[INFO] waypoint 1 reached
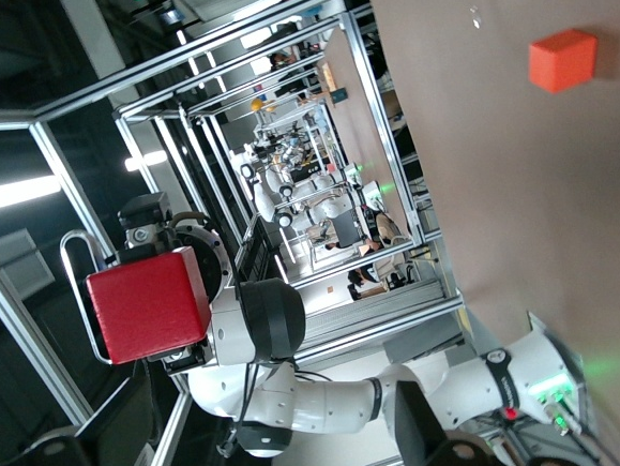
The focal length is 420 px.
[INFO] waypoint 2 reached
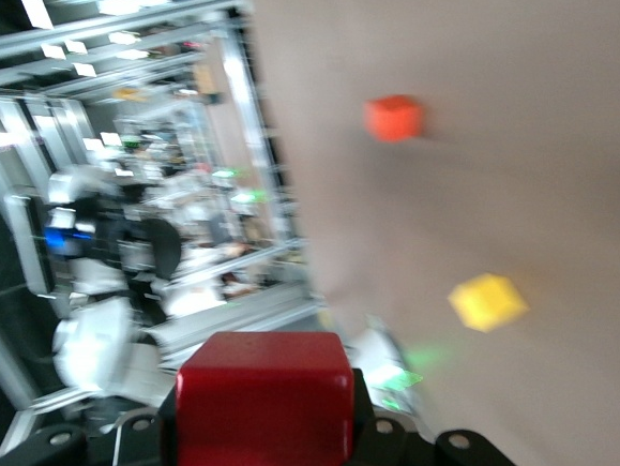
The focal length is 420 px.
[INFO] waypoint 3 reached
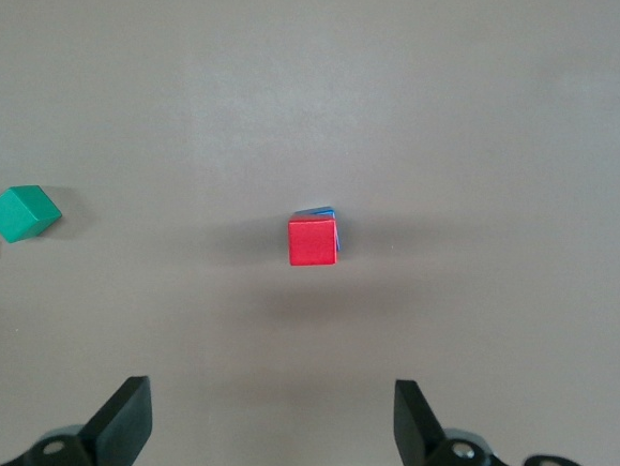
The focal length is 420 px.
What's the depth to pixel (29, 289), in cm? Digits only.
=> 54.4
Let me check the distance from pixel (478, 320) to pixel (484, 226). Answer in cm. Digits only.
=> 12.7
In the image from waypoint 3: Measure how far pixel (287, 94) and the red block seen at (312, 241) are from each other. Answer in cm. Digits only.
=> 19.4
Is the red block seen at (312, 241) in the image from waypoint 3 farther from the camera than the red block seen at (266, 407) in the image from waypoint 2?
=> Yes.
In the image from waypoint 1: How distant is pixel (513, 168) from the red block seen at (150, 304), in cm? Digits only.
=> 72.3
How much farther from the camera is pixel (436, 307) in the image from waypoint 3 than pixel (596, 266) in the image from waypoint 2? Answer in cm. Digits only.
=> 14.7
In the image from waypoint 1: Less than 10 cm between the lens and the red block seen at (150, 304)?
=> No.
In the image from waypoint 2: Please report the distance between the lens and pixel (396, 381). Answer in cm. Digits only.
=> 102.9
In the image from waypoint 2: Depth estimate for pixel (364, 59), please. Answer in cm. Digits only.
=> 71.2
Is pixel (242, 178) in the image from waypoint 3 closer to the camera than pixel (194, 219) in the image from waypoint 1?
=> No.
